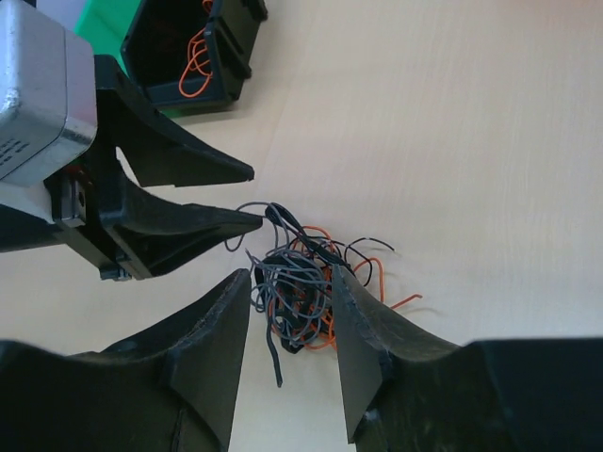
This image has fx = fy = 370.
> How far is the fingertip position from the dark bin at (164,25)? A rough figure will do.
Around 0.42 metres
